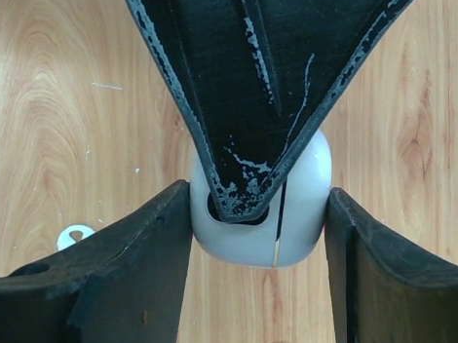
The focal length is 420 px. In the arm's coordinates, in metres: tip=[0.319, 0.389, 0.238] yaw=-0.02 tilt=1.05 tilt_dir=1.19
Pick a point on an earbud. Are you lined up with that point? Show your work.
Earbud: pixel (272, 242)
Where the gripper would land, going straight down: (131, 183)
Error right in the image: about -0.003 m
Error up in the image: about -0.015 m
Image right, in the arm's axes = (cos(yaw), sin(yaw)) = (cos(-0.02), sin(-0.02)) = (1.000, -0.020)
Image up, in the arm's axes = (-sin(yaw), cos(yaw)) = (0.020, 1.000)
Move = error right * image right + error up * image up = -0.003 * (1.000, -0.020) + (-0.015) * (0.020, 1.000) = (-0.003, -0.015) m
Target = tip + move = (0.319, 0.389) + (-0.003, -0.015) = (0.316, 0.374) m
Length of the move = sqrt((-0.003)^2 + (-0.015)^2) = 0.015 m
Lined up (within 0.02 m)? 0.015 < 0.02, so yes
